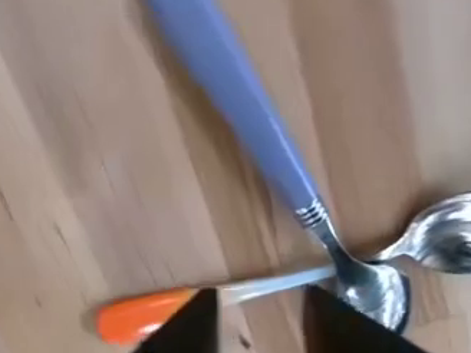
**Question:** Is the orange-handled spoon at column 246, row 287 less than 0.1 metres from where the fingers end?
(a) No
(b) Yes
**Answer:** (b) Yes

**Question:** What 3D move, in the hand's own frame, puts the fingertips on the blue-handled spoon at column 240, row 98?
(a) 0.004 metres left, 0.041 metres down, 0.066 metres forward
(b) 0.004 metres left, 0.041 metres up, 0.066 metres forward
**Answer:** (b) 0.004 metres left, 0.041 metres up, 0.066 metres forward

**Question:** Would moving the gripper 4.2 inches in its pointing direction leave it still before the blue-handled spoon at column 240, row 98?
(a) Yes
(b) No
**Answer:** (b) No

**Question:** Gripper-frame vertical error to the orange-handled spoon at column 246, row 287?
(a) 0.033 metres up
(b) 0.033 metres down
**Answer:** (b) 0.033 metres down

